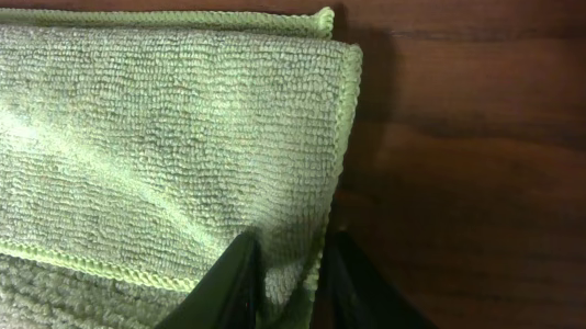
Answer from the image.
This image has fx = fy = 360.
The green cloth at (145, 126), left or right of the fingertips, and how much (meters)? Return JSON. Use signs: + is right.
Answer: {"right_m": -0.043}
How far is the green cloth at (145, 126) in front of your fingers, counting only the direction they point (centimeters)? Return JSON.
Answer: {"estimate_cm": 2.6}
